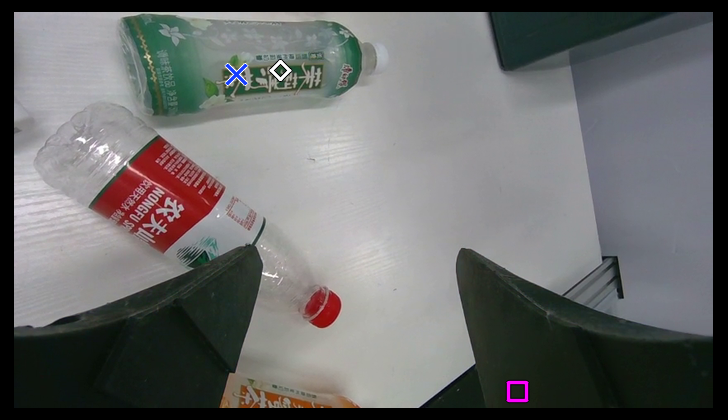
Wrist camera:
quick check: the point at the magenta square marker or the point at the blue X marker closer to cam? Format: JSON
{"value": "point at the magenta square marker"}
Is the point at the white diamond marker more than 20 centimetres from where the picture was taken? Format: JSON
{"value": true}
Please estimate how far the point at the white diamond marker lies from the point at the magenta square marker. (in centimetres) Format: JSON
{"value_cm": 26.1}
